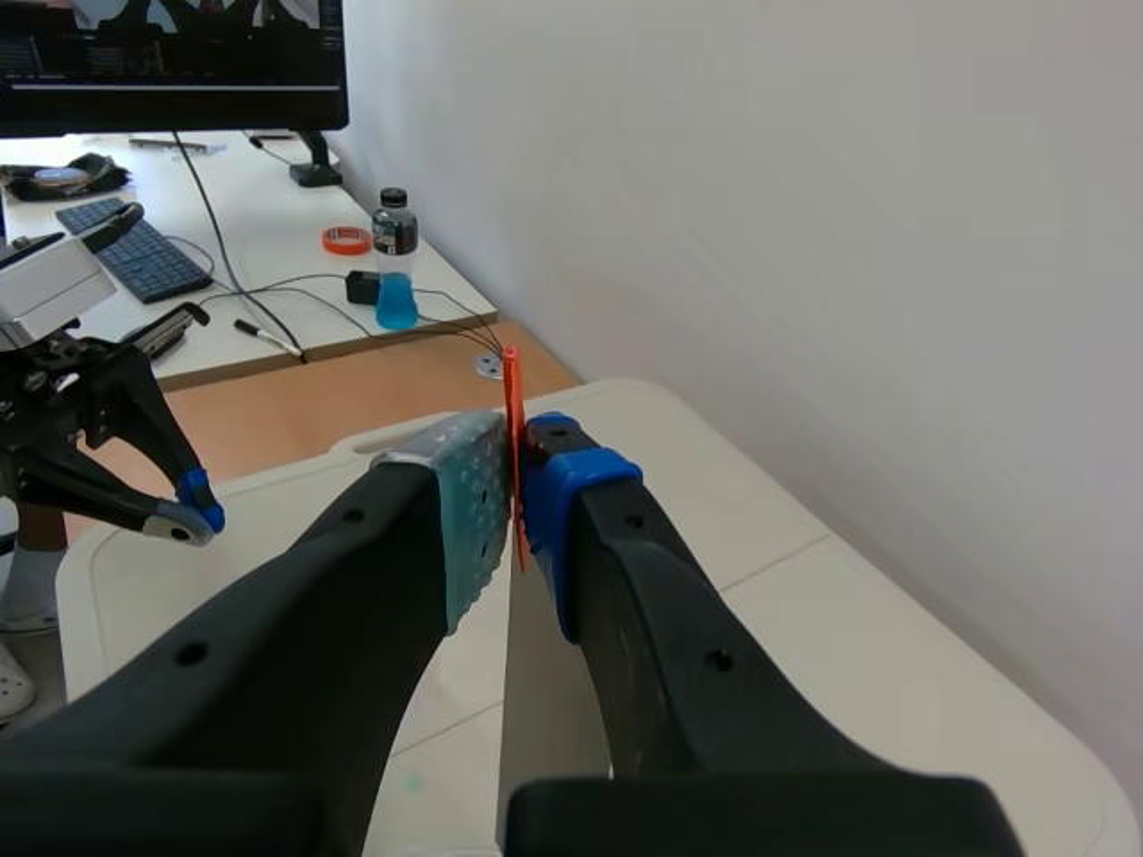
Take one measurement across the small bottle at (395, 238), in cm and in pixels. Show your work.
True size ≈ 22.8 cm
Edge pixels: (394, 188), (397, 329)
Apparent size = √((397 − 394)² + (329 − 188)²) = 141 px
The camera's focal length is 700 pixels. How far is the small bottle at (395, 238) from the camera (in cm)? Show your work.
Distance = focal length × true size / apparent size = 700 × 22.8 / 141 = 113.2 cm
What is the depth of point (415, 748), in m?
0.411
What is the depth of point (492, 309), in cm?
124.6
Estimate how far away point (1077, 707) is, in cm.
61.1
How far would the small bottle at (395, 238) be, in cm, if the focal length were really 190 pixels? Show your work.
Distance = focal length × true size / apparent size = 190 × 22.8 / 141 = 30.7 cm
